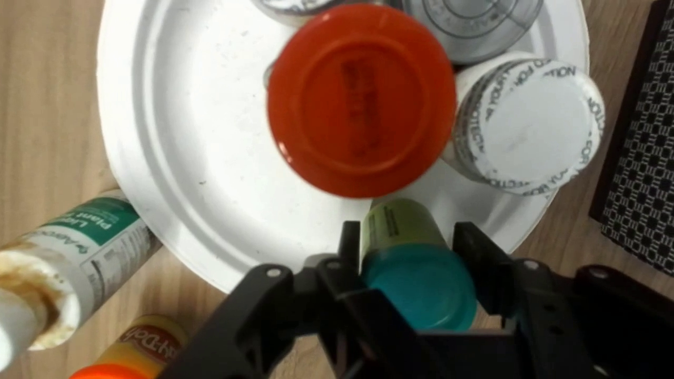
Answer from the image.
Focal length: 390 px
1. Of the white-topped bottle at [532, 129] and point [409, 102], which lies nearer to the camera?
Point [409, 102].
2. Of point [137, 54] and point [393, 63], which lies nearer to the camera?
Point [393, 63].
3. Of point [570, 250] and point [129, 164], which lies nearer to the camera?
Point [129, 164].
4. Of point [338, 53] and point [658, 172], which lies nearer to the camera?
Point [338, 53].
